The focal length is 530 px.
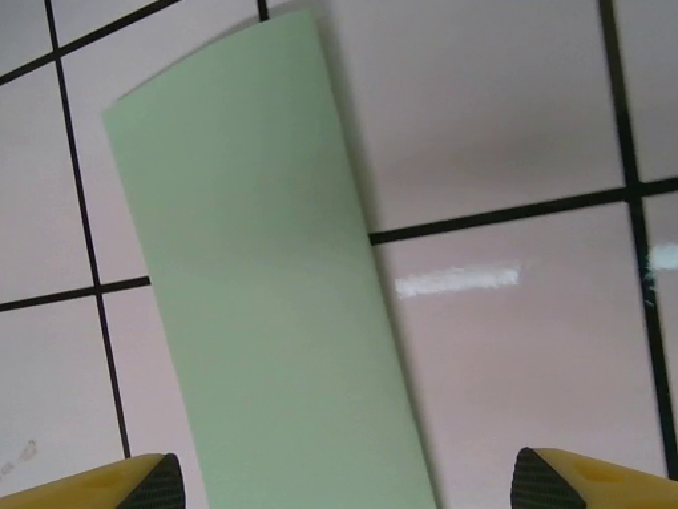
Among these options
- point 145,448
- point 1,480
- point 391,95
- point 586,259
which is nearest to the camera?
point 586,259

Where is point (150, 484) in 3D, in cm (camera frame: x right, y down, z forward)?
(-2.9, 3.6, 7.9)

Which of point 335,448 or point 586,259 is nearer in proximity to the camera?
point 586,259

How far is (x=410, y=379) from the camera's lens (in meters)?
0.17

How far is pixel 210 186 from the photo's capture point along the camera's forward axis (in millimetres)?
194

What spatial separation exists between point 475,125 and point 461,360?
0.07 metres

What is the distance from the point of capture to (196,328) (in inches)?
7.88

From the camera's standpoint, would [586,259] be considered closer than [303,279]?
Yes

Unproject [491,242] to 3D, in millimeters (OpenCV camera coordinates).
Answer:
(44, -3, 154)

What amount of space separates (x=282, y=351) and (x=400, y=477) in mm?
58

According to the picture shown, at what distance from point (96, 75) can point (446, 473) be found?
0.20m

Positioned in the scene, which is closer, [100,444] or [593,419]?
[593,419]

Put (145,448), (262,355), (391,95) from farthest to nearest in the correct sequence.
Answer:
1. (145,448)
2. (262,355)
3. (391,95)

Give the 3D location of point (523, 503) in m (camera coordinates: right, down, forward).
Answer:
(0.031, 0.042, 0.087)

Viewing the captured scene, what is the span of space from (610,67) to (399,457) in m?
0.13

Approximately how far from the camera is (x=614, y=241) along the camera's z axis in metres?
0.14

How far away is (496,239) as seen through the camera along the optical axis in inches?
6.05

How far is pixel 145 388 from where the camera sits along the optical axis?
0.21 meters

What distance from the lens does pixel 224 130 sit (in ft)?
0.62

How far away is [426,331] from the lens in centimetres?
16.3

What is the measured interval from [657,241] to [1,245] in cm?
26.4

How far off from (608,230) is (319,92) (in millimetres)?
97

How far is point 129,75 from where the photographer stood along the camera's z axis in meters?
0.21
